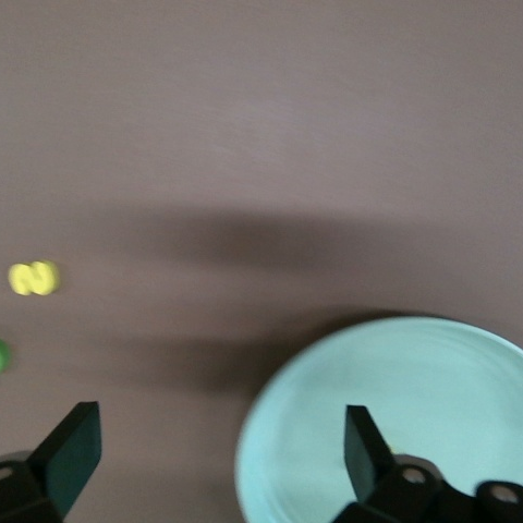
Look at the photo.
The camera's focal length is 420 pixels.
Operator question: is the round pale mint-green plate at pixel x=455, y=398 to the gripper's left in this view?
no
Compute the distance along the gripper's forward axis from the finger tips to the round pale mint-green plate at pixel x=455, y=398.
about 0.085 meters
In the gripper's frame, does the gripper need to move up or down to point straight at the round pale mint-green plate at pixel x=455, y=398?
down
